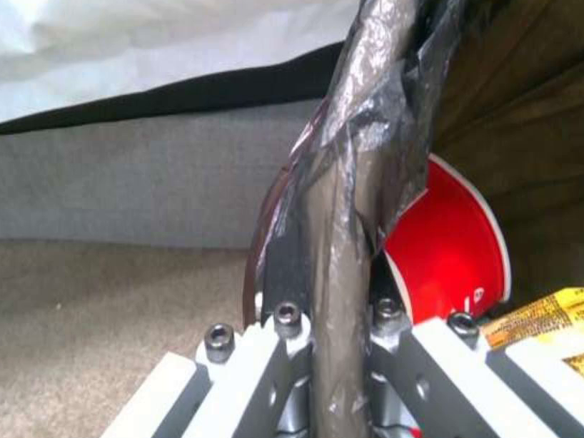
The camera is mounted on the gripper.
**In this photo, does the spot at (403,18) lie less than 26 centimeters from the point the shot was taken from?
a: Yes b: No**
a

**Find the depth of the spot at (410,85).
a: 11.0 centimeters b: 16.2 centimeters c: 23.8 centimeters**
a

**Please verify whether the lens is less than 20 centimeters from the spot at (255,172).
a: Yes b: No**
b

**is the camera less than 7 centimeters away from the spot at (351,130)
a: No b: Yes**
a

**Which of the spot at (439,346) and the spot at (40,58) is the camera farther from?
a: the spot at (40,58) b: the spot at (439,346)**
a

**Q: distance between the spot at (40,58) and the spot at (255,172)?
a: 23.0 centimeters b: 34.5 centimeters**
a

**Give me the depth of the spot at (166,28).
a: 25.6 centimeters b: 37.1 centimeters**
a

